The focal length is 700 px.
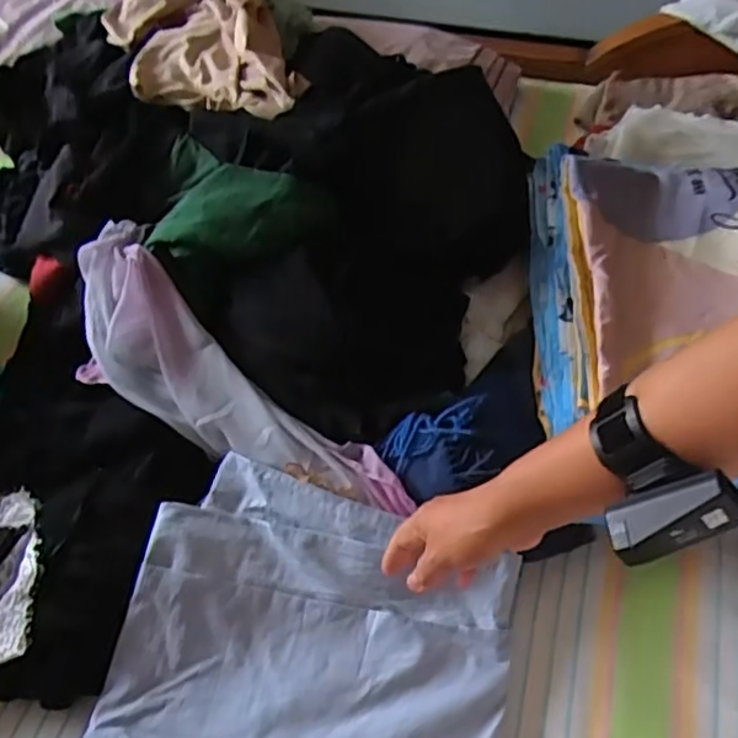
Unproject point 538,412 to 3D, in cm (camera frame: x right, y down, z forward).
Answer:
(17.1, 4.4, 71.1)

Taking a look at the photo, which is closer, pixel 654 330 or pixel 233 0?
pixel 654 330

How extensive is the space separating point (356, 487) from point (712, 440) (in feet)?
1.15

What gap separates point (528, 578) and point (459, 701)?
126 millimetres

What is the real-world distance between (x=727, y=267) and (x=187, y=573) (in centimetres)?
63.9

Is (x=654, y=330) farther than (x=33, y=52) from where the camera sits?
No

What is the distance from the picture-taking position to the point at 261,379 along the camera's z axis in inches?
27.29

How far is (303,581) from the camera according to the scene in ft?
2.14

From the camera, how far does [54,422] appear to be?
758 millimetres

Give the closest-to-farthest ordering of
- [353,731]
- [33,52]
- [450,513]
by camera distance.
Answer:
[450,513] < [353,731] < [33,52]

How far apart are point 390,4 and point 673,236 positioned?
2.01m

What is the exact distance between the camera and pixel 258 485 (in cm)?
68.4

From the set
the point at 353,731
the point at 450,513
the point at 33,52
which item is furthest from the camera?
the point at 33,52

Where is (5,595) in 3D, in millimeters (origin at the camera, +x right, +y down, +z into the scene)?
(-323, 202, 626)

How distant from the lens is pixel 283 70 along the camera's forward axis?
2.727 feet

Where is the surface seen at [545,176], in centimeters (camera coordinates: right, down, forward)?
(21.4, -23.4, 85.2)

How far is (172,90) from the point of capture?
838 millimetres

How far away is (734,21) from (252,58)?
72.1cm

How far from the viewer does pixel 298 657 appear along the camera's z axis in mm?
619

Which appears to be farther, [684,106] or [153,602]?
[684,106]

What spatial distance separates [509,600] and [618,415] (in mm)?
290

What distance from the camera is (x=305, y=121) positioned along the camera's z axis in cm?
76.2

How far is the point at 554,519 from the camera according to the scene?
0.47 metres
